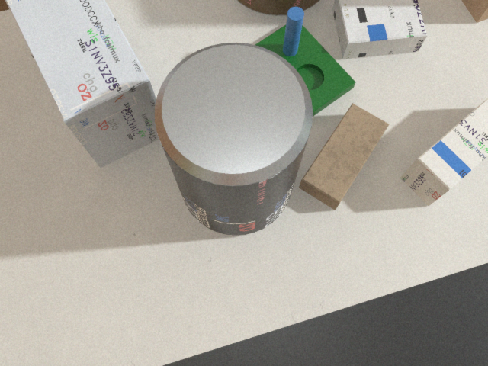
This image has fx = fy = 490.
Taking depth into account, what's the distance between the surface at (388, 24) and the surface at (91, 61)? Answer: 20 cm.
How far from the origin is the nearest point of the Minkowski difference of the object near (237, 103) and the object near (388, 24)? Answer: 9 cm.
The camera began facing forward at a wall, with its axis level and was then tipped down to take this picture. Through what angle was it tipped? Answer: 71°.
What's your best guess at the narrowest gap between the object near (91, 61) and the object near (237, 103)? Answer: 2 cm.
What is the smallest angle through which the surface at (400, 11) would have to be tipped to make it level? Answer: 0°.
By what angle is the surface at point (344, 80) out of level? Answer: 0°.
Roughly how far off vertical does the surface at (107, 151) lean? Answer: 0°.
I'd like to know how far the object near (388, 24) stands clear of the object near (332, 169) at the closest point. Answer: 4 cm.
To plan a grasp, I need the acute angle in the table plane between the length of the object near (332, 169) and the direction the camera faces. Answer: 33°.
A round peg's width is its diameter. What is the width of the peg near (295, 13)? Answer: 1 cm.
